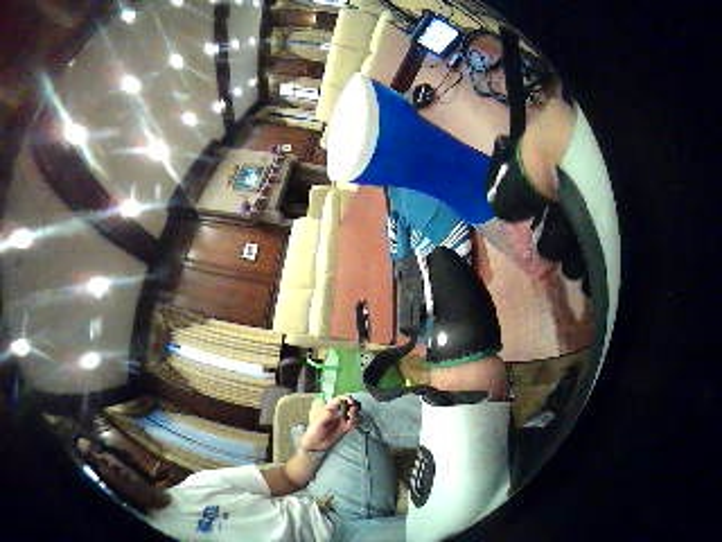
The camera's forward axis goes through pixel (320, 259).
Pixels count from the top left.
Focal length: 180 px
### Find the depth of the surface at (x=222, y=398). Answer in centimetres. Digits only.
228.5

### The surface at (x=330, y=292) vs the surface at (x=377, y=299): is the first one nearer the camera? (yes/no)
no

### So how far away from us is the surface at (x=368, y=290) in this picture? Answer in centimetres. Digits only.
59.1

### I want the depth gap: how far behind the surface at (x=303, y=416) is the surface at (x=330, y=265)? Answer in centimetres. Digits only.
71.6

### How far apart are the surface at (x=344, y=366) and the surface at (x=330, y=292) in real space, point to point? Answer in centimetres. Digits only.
72.0

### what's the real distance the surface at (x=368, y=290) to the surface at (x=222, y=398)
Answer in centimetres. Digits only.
348.4

